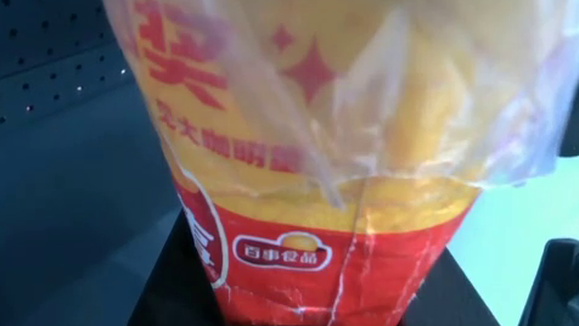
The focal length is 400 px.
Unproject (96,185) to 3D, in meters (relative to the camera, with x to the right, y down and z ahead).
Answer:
(-0.160, 0.019, 0.321)

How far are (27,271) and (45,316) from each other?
3.6 cm

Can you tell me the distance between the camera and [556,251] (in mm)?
585

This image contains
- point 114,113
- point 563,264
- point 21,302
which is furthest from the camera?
point 563,264

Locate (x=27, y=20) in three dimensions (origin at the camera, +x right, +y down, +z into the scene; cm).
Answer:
(-19.6, -10.7, 28.2)

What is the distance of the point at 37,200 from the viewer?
295 millimetres

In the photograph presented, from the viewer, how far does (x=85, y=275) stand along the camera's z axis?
271mm

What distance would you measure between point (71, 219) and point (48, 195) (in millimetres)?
30

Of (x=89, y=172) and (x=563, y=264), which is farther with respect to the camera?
(x=563, y=264)

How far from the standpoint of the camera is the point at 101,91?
1.271ft

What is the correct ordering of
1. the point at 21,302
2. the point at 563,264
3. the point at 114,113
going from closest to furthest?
the point at 21,302, the point at 114,113, the point at 563,264

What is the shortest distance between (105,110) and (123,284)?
183mm

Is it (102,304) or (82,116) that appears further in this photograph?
(82,116)

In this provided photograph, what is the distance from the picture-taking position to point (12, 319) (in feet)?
0.777

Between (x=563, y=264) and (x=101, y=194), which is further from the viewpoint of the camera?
(x=563, y=264)

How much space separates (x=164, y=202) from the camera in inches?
13.09

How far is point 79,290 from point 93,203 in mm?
73

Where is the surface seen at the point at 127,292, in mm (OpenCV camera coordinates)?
(-114, 91, 273)

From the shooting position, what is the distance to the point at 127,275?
281mm

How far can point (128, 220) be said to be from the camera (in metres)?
0.310

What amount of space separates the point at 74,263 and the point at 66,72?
0.172 meters

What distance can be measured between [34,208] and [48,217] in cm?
1.3

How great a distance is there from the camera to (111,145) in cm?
35.3
